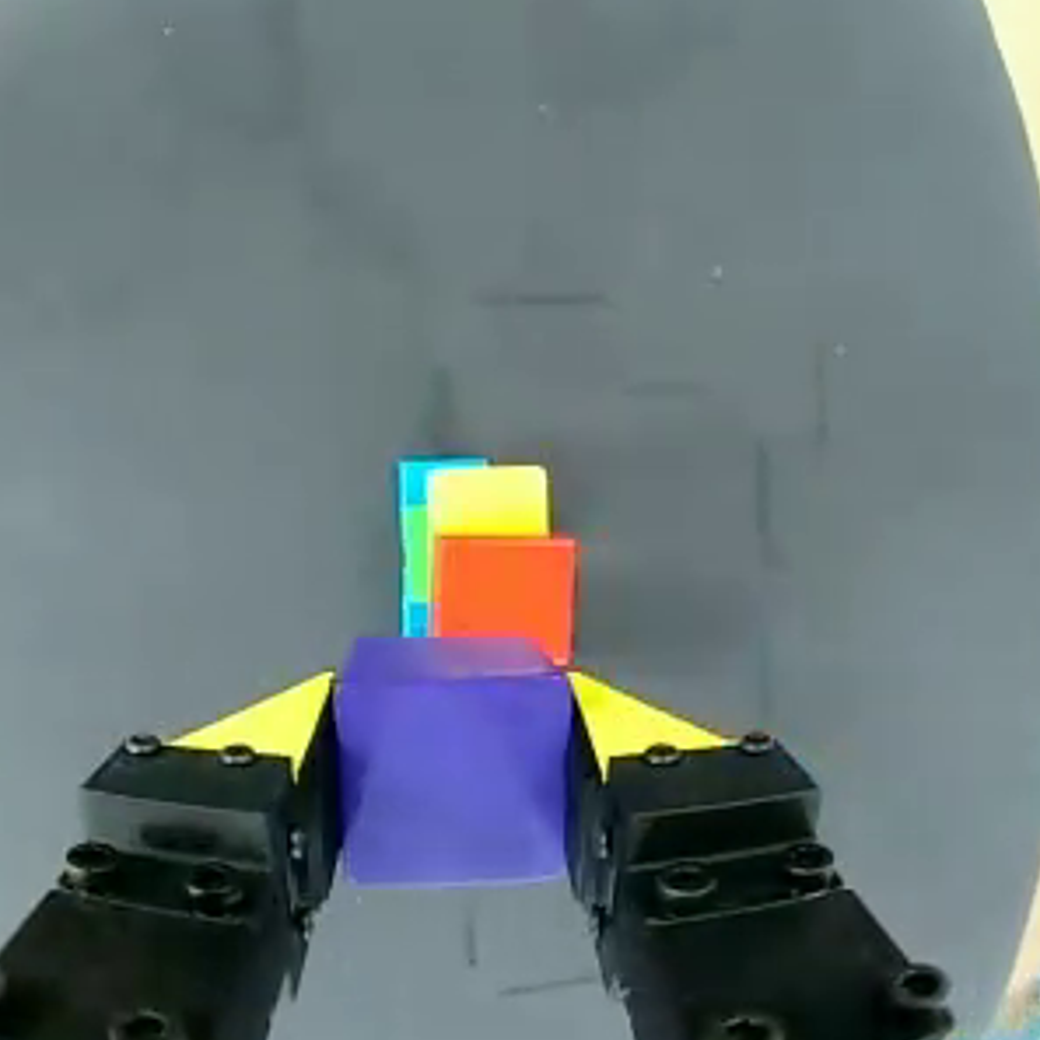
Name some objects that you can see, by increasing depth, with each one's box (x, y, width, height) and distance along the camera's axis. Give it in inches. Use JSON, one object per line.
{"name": "red cube", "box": [431, 536, 147, 129], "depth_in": 7.4}
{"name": "yellow cube", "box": [427, 466, 123, 77], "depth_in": 7.6}
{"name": "green block", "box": [399, 504, 32, 98], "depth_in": 9.4}

